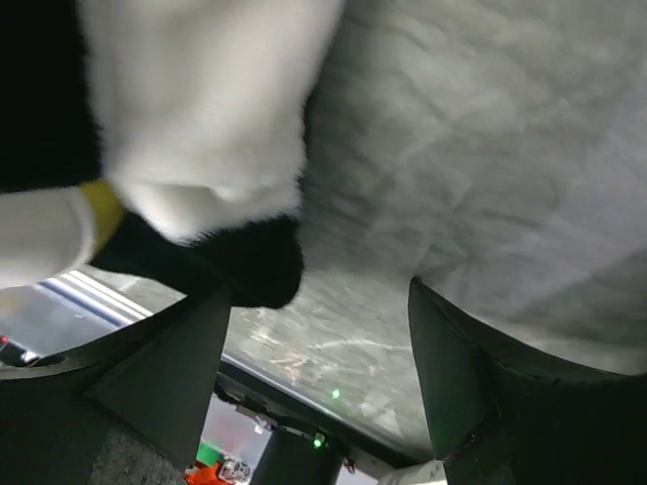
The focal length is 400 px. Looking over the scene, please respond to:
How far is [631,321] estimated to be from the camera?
0.398ft

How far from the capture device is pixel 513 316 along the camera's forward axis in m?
0.141

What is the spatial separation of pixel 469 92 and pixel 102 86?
7.7 cm

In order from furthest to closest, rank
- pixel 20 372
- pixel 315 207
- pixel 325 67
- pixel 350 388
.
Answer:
pixel 350 388 > pixel 315 207 > pixel 325 67 > pixel 20 372

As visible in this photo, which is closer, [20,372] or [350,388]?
[20,372]

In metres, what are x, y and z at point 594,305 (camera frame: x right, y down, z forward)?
(0.082, 0.020, 0.122)

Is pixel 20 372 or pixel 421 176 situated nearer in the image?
pixel 20 372

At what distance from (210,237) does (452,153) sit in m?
0.068

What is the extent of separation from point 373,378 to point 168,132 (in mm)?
183

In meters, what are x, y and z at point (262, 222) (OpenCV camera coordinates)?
(-0.020, -0.005, 0.114)

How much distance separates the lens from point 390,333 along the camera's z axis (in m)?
0.181

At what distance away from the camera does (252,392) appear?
30.8 centimetres

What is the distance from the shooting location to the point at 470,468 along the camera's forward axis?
0.081 meters

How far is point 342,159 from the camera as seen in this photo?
0.387 ft

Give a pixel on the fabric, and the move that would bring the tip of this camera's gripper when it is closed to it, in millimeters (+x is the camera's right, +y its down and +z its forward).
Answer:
[192, 121], offset (-24, -43, -67)

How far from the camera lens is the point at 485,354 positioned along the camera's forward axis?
79mm

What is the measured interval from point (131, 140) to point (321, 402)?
0.251 meters

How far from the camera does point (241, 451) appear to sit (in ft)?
1.980
